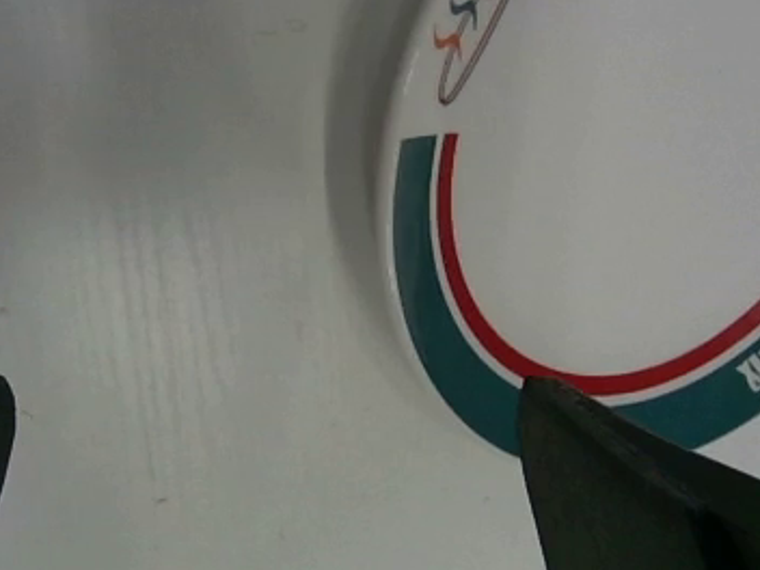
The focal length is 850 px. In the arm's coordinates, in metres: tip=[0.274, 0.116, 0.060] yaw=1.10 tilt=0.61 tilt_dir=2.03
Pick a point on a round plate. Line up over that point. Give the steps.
Round plate: pixel (681, 111)
Where the gripper would land: (173, 278)
Error right in the picture ≈ 0.145 m
Error up in the picture ≈ 0.031 m
Picture right, in the arm's axes = (cos(yaw), sin(yaw)) = (cos(1.10), sin(1.10)) = (0.454, 0.891)
Picture up, in the arm's axes = (-sin(yaw), cos(yaw)) = (-0.891, 0.454)
Move = error right × picture right + error up × picture up = 0.145 × (0.454, 0.891) + 0.031 × (-0.891, 0.454) = (0.038, 0.143) m
New position = tip + move = (0.274, 0.116) + (0.038, 0.143) = (0.312, 0.259) m
Length of the move = √(0.038² + 0.143²) = 0.148 m
Lined up before the move (within 0.02 m)? 0.148 ≥ 0.02, so no
